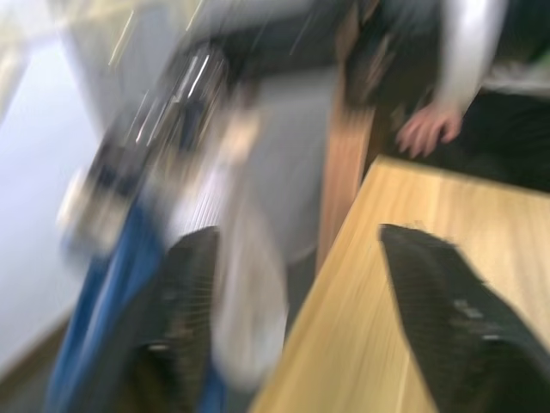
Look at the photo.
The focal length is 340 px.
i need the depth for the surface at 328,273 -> Around 35.0 centimeters
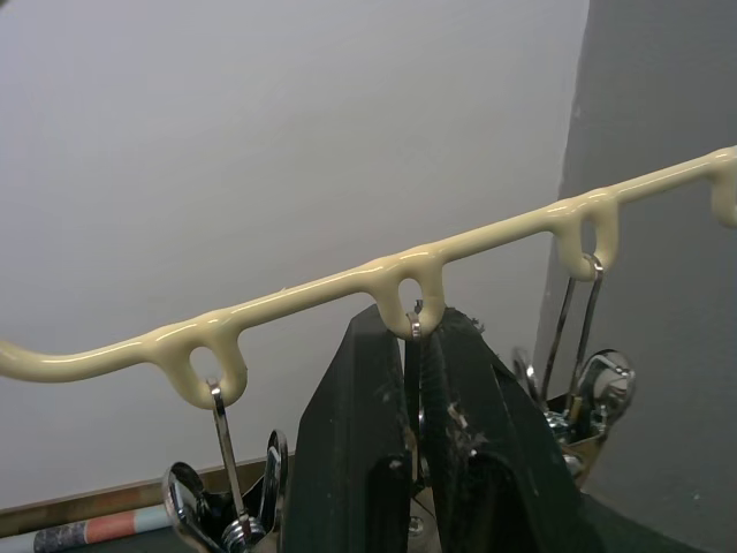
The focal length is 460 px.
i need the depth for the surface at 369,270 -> Around 8.0 centimeters
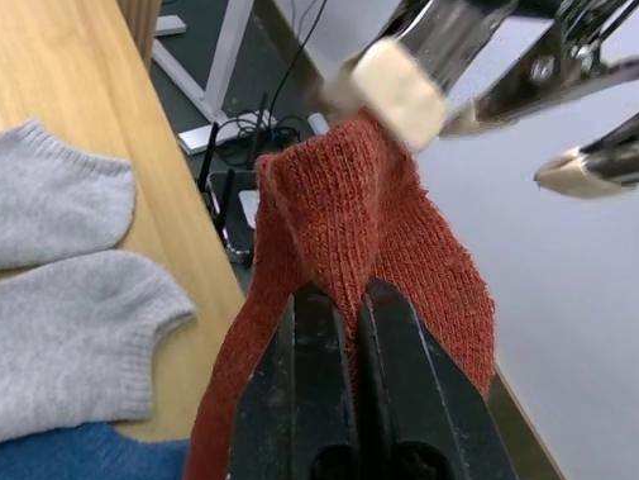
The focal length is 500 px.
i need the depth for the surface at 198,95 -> Around 133.6 centimeters
